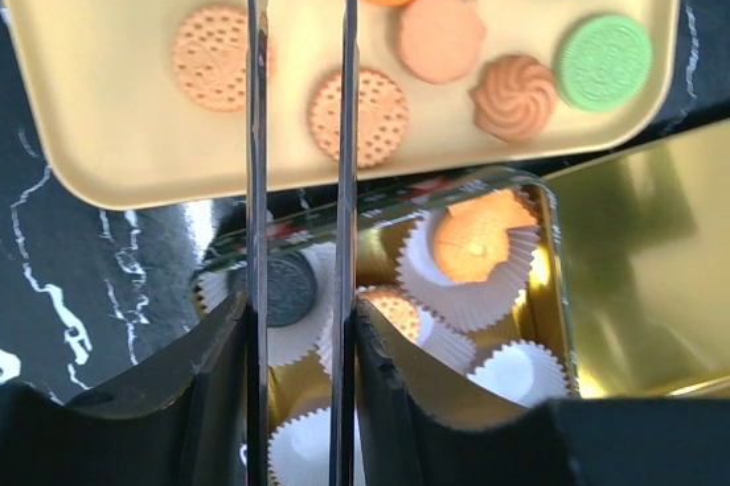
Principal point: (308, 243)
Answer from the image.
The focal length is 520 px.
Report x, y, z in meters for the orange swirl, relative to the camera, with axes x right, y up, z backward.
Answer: [0.098, 0.071, -0.246]
